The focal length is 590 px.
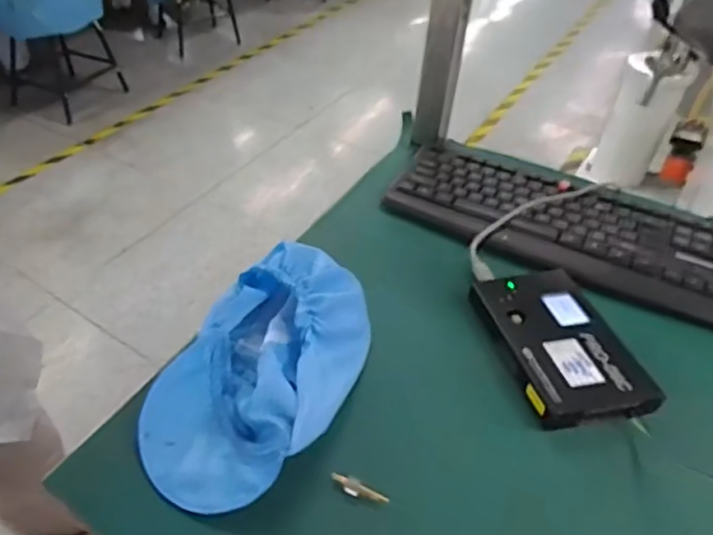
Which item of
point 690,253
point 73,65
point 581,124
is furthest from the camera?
point 581,124

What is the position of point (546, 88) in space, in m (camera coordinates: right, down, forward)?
(0.755, -0.730, 2.488)

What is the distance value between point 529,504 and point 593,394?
0.106 metres

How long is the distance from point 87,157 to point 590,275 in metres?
1.847

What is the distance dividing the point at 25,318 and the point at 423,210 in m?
1.170

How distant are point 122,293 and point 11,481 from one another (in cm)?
74.8

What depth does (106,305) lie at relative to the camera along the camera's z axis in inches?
59.42

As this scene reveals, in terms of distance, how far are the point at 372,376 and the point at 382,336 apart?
0.164 feet

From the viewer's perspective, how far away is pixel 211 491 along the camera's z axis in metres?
0.441

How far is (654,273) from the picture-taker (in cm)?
63.9

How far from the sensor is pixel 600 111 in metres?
2.451

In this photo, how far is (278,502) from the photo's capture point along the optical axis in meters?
0.451

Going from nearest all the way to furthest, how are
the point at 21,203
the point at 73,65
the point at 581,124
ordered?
the point at 21,203 → the point at 73,65 → the point at 581,124

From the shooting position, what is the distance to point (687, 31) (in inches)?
22.03

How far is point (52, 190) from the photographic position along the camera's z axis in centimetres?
185.8

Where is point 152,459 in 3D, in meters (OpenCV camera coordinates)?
(-0.160, 0.150, 0.451)

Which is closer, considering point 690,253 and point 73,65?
point 690,253

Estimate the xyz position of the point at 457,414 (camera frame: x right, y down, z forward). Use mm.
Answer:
(82, 123, 524)

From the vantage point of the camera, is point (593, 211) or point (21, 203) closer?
point (593, 211)

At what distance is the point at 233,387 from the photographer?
512 mm

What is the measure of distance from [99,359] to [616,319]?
4.018 feet

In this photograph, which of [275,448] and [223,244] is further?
[223,244]

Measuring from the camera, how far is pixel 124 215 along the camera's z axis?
177.3 cm
